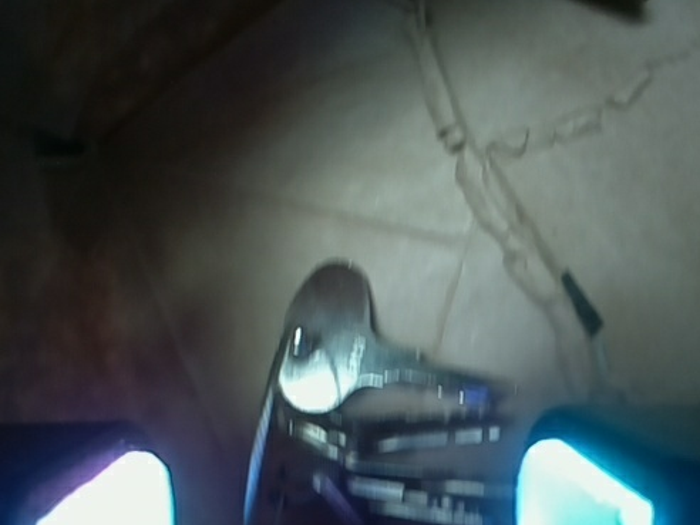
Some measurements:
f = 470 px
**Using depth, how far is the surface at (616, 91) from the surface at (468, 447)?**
8.4 centimeters

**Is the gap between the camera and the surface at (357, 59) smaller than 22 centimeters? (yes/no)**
yes

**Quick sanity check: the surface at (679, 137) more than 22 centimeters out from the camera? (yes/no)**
no

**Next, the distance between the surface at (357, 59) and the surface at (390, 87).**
1.1 centimeters

